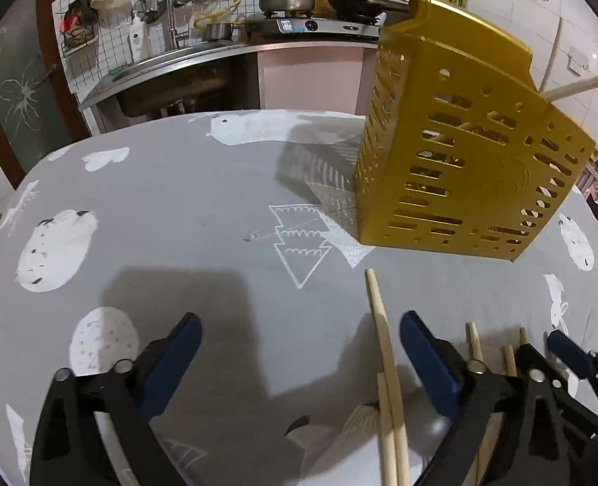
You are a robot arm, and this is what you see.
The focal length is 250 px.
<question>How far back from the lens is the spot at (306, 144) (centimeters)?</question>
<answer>Somewhere near 22.2 cm.</answer>
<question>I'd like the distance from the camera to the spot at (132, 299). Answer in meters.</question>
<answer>0.130 m or so.</answer>
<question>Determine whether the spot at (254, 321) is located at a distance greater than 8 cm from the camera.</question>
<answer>Yes.</answer>
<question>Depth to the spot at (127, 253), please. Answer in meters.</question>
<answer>Around 0.149 m.</answer>
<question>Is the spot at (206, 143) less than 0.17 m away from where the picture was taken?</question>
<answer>No.</answer>
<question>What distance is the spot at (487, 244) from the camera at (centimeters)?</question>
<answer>About 14.9 cm.</answer>
